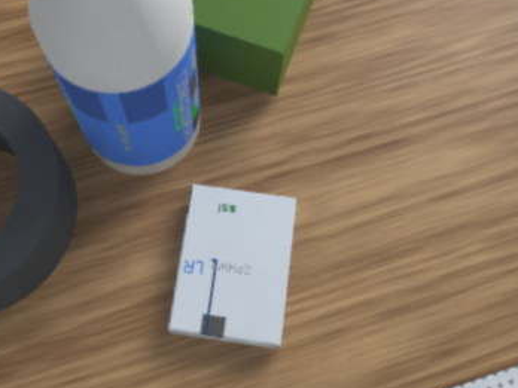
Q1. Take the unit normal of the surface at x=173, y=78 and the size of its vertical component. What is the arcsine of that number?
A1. 0°

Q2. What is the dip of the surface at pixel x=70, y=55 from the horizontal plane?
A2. 62°

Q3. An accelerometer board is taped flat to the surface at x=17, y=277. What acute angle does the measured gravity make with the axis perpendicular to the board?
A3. 89°

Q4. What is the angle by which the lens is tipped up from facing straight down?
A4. 17°

